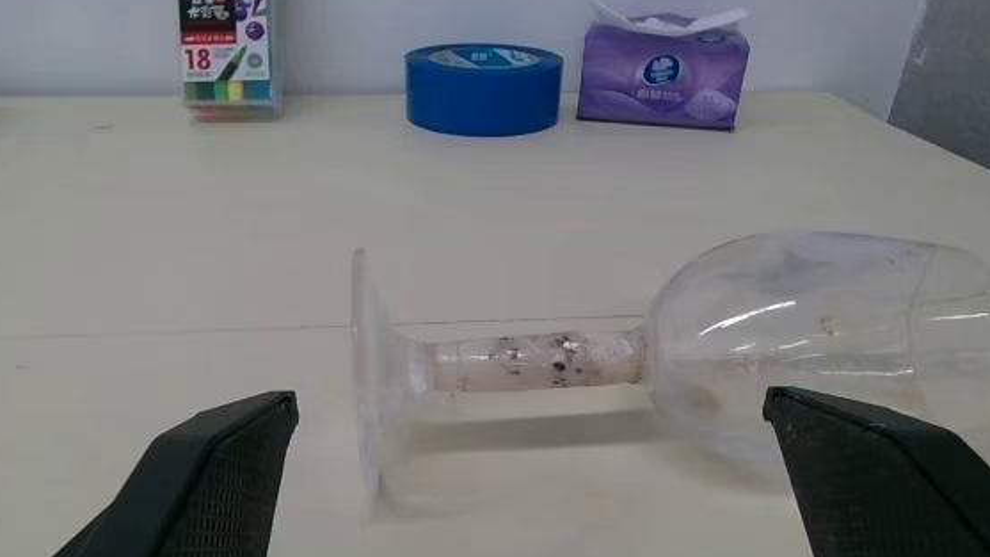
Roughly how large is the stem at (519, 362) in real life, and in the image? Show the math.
Real span ≈ 6.5 cm
Edges: (432, 368), (642, 355)
Span in pixels = sqrt((642 - 432)^2 + (368 - 355)^2) = 210 px
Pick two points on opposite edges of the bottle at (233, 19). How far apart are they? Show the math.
Real span ≈ 7.1 cm
Edges: (180, 19), (279, 19)
Span in pixels = 279 - 180 = 99 px
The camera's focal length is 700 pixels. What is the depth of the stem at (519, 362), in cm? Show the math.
Depth = focal length * real span / span in pixels = 700 * 6.5 / 210 = 21.7 cm
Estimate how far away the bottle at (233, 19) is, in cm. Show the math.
Depth = focal length * real span / span in pixels = 700 * 7.1 / 99 = 50.2 cm
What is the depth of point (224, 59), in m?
0.508
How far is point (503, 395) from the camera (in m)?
0.230
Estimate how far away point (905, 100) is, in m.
0.656
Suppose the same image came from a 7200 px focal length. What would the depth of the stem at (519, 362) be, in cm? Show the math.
Depth = focal length * real span / span in pixels = 7200 * 6.5 / 210 = 222.9 cm
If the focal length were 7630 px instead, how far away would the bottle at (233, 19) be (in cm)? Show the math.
Depth = focal length * real span / span in pixels = 7630 * 7.1 / 99 = 547.2 cm
